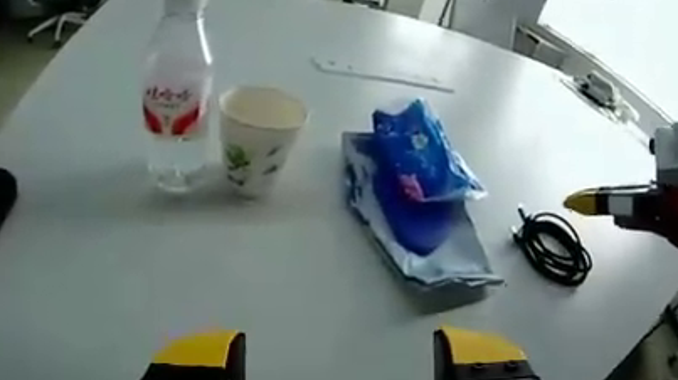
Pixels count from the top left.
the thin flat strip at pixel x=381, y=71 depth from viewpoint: 63.8 centimeters
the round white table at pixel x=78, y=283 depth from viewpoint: 19.3 centimeters
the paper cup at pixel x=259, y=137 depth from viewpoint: 26.3 centimeters
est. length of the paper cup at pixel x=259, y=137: 9.7 centimeters
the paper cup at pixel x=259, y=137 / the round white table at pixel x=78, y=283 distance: 17.7 centimeters
